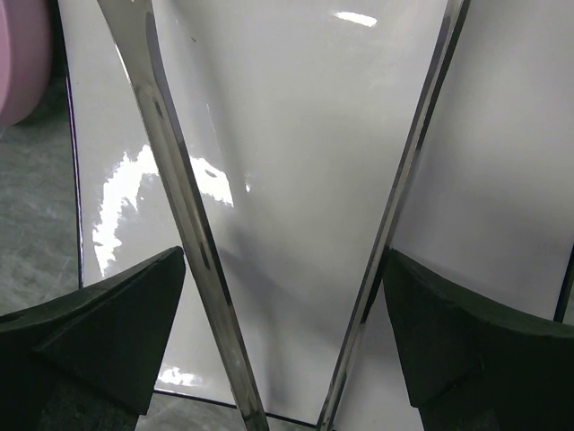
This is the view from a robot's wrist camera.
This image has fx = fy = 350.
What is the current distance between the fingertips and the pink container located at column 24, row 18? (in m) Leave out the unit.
0.139
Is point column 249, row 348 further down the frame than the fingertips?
yes
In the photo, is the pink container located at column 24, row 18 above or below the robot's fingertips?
above
